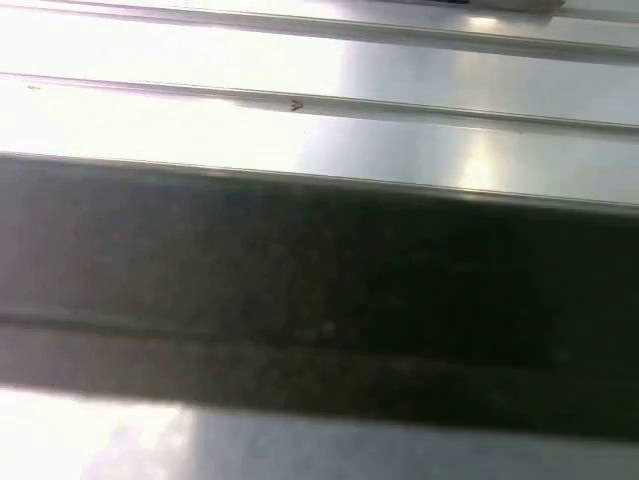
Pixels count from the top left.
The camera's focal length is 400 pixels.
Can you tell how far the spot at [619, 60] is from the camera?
It's 20 cm away.
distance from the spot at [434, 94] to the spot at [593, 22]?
Approximately 9 cm.
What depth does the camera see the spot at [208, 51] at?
Roughly 20 cm from the viewpoint.
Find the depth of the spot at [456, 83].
20 cm, roughly.
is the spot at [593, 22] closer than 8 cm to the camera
nope
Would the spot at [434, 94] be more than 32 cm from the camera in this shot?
nope
